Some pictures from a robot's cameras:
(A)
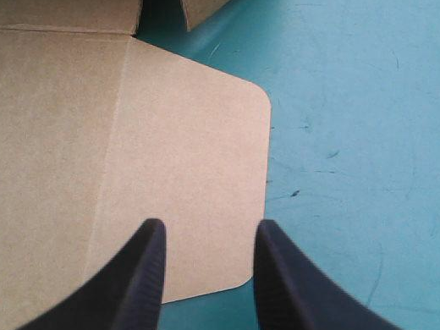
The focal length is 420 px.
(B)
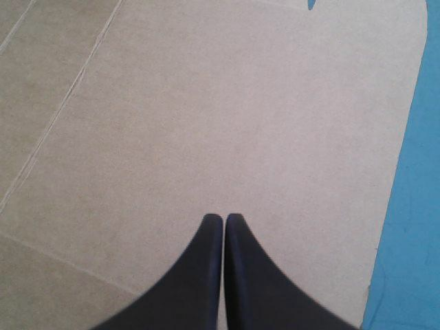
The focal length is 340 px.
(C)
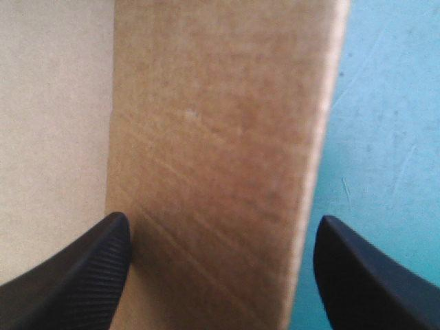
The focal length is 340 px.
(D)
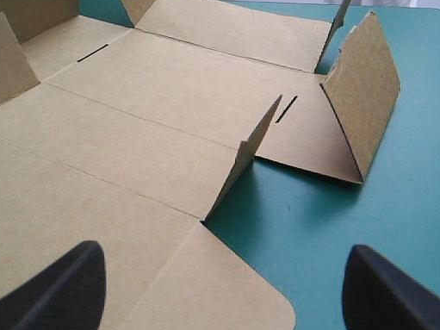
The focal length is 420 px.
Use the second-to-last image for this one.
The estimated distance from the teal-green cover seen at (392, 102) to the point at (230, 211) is 0.118 m.
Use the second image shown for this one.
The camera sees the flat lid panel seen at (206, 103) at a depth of 0.292 m.
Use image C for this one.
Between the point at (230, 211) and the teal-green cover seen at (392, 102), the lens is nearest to the point at (230, 211).
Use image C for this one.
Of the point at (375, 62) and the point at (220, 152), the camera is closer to the point at (220, 152).
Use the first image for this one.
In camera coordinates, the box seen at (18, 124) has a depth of 0.266 m.
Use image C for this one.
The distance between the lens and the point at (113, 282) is 0.105 m.
